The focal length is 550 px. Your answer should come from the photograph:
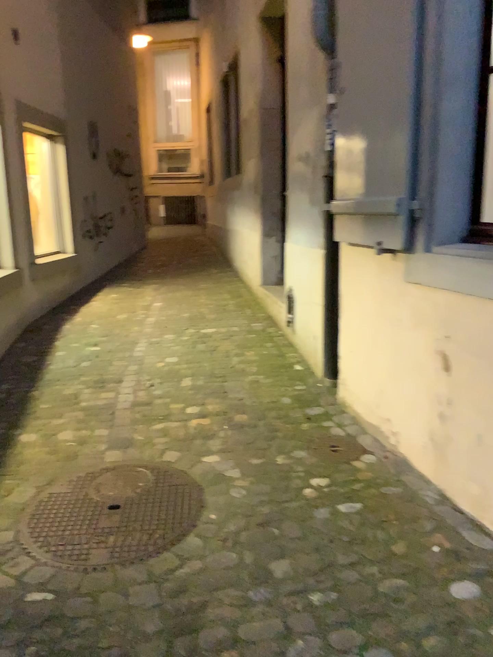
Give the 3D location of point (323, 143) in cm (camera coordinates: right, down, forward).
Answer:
(49, -112, 344)

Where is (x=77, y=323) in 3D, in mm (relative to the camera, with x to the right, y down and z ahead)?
(-1396, 17, 4523)

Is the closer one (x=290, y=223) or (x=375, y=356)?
(x=375, y=356)

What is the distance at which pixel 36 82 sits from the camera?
175 inches

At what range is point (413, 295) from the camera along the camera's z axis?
230 cm

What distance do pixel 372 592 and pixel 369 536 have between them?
27cm

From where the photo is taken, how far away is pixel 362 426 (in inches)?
110

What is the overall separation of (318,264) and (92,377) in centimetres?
163

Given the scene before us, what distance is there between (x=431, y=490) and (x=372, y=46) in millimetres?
1848

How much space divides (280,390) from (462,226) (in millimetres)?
1466

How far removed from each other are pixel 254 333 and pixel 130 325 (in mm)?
1036

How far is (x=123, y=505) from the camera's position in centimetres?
217

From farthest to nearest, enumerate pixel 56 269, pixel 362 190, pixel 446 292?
pixel 56 269, pixel 362 190, pixel 446 292

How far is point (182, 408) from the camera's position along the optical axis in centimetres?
304

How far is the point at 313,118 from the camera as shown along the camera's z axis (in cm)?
337

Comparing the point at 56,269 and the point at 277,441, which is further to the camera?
the point at 56,269

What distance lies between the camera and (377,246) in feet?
7.92

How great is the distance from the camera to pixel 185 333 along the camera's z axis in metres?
4.25

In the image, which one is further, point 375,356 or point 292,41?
point 292,41

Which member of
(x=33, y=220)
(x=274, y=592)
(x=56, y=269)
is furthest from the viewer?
(x=56, y=269)

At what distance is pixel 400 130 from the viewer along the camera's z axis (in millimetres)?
2182

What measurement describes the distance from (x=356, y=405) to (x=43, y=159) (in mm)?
3346

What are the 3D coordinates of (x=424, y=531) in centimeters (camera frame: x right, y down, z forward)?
(64, 75, 196)
